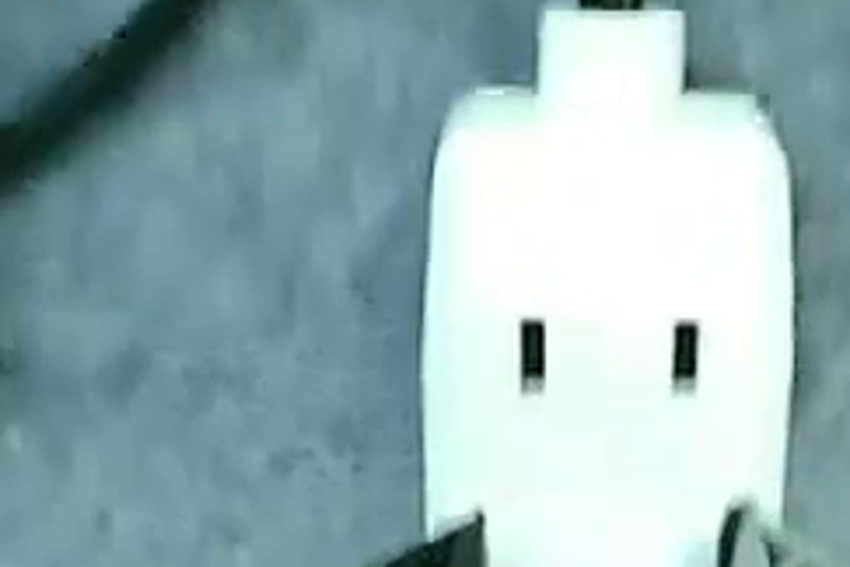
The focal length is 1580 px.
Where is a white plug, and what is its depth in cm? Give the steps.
Pixel: (613, 267)
Endpoints: (424, 460), (785, 460)
Size in pixels = 785 - 424 = 361 px
Real size: about 3.0 cm
Distance from the camera = focal length * real size / size in pixels = 1580 * 3.0 / 361 = 13.1 cm
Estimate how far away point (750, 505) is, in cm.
12.8
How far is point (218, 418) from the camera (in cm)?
14.1
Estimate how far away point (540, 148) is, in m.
0.124
